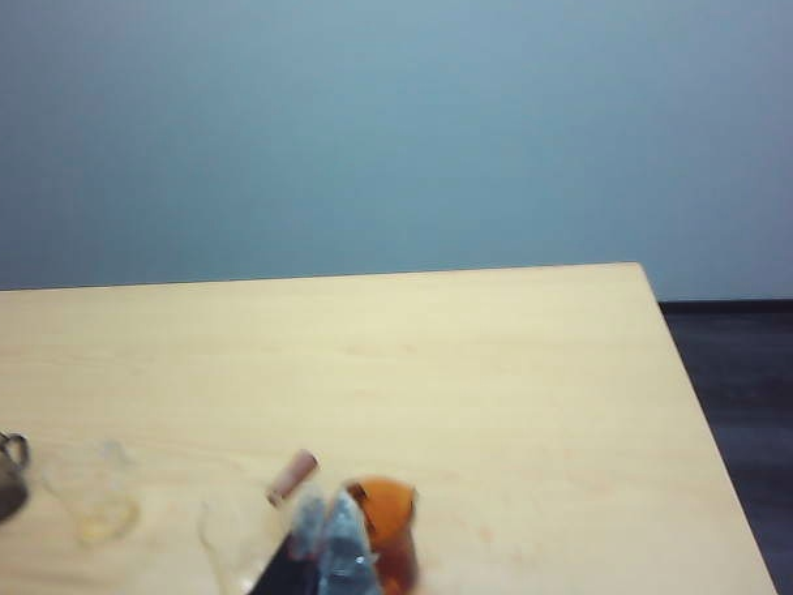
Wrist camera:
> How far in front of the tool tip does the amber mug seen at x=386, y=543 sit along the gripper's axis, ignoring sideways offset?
16.8 cm forward.
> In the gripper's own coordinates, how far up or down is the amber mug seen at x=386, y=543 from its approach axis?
25.2 cm down.
